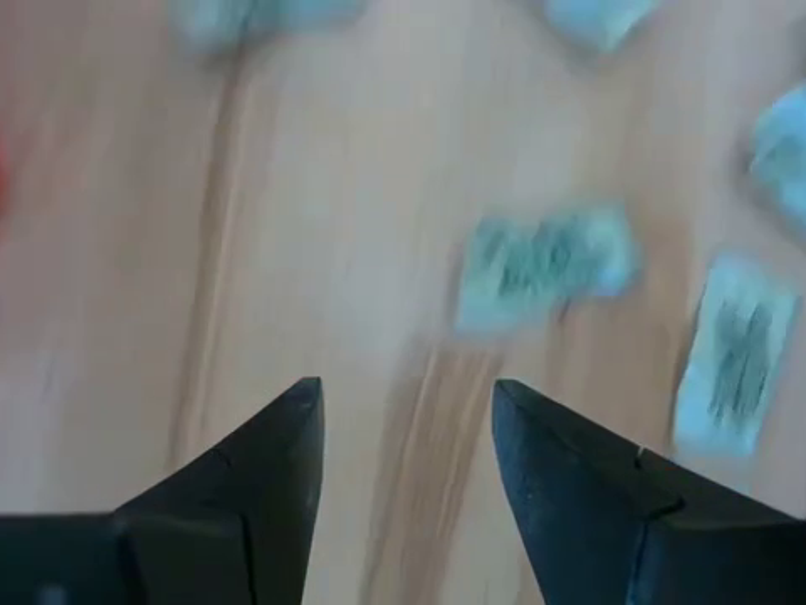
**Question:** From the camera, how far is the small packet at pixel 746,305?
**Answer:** Its depth is about 16.3 centimetres.

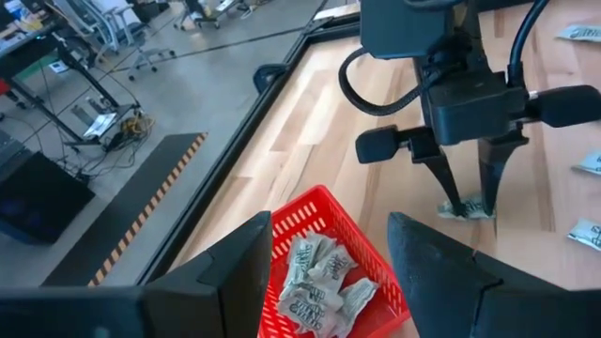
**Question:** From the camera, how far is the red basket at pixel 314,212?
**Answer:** Its depth is about 32.4 centimetres.

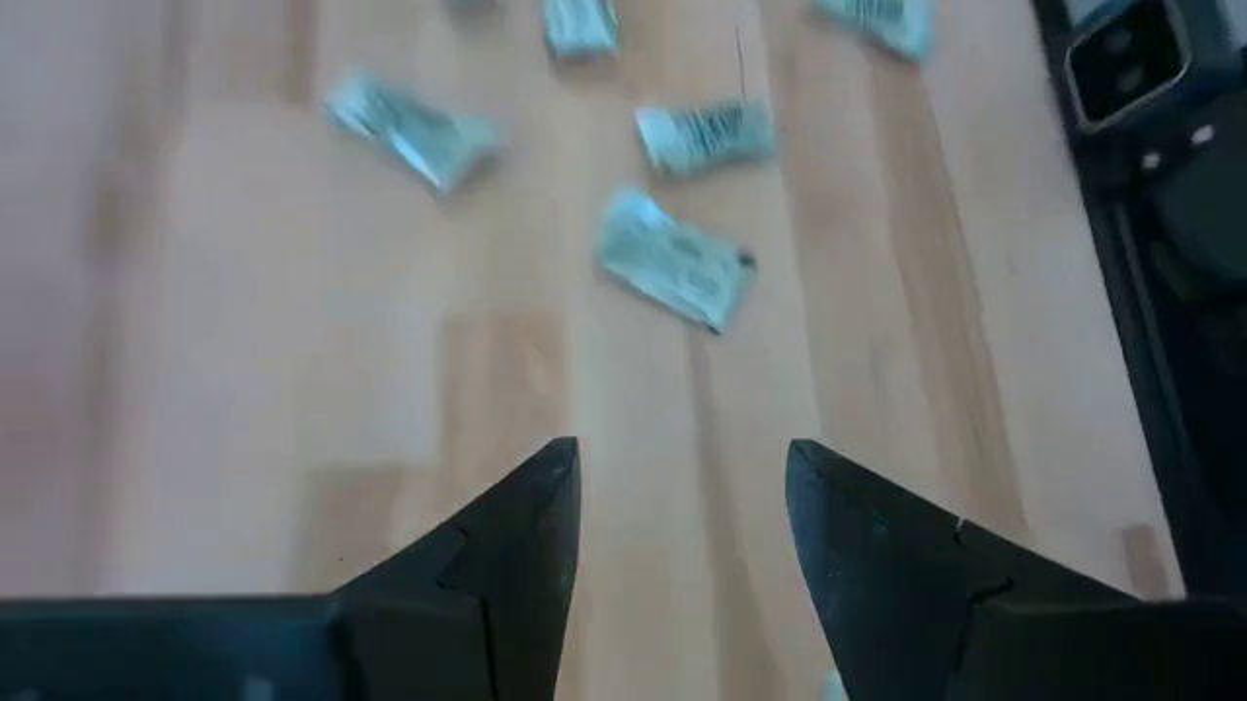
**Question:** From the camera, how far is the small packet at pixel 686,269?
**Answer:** Its depth is about 22.8 centimetres.

